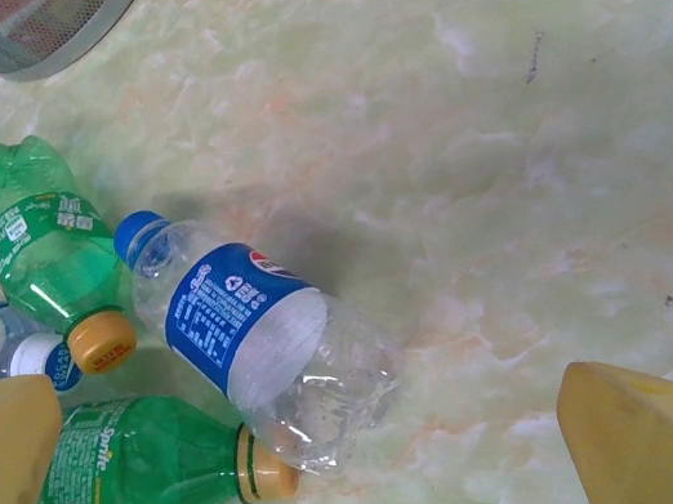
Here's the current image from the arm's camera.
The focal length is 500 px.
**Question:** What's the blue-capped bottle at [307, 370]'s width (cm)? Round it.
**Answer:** About 5 centimeters.

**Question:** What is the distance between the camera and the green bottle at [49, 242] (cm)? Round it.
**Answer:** About 25 centimeters.

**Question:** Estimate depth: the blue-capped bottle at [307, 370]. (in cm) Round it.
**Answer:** About 18 centimeters.

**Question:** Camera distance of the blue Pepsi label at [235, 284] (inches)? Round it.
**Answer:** About 8 inches.

